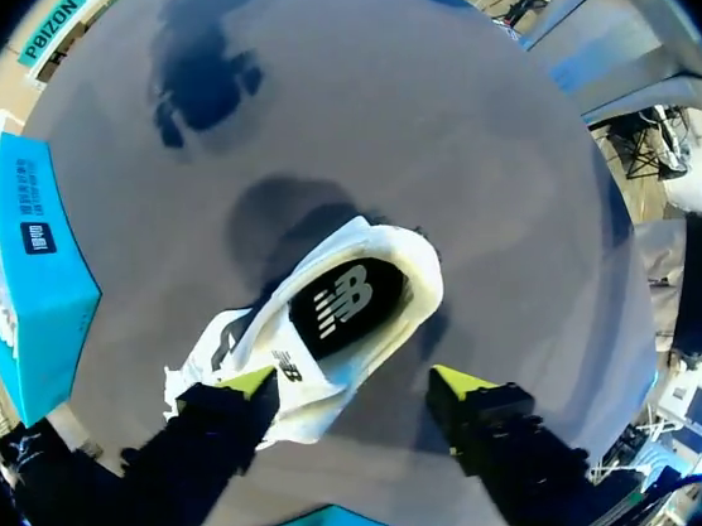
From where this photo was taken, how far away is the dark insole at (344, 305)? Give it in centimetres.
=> 19.4 cm
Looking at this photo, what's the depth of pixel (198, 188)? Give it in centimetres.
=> 22.4 cm
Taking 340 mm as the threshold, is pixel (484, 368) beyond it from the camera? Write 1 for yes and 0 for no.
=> 0
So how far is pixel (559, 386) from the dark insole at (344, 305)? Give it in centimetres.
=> 33.8 cm
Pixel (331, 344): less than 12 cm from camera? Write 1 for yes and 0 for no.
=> 0
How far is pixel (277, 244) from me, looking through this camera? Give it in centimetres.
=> 23.1 cm
